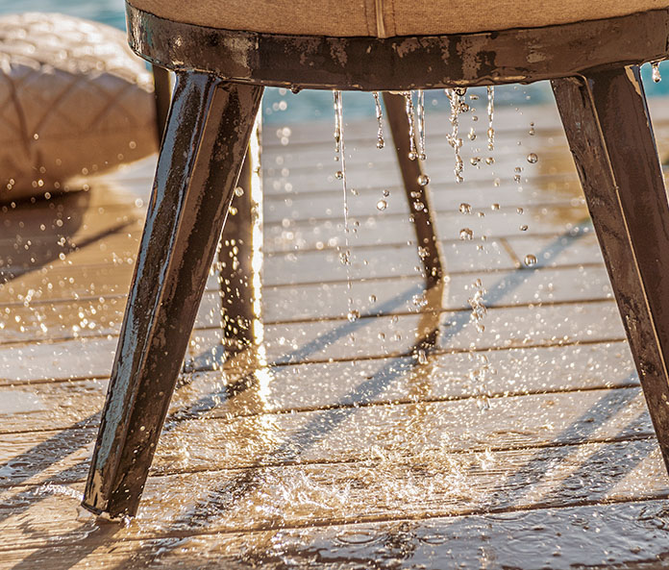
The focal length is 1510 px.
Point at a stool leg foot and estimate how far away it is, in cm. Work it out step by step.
Location: (167, 281)
Edge pixels: (106, 511), (221, 81)
Size in the image = sqrt((221 - 106)^2 + (511 - 81)^2) = 445 px
Real size: about 32.0 cm
Distance = focal length * real size / size in the image = 1510 * 32.0 / 445 = 108.6 cm
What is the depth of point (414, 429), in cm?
127.5
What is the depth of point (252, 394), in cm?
135.4
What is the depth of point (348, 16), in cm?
97.3
